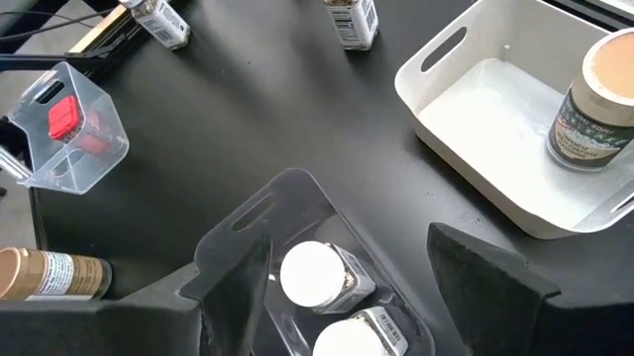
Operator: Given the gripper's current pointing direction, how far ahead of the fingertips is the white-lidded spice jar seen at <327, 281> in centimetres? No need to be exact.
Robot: 8 cm
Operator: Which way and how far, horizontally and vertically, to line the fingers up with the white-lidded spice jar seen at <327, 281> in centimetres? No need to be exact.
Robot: left by 1 cm; down by 9 cm
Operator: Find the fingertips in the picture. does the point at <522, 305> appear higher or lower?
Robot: lower
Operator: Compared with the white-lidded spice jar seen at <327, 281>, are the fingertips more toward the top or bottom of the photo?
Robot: top
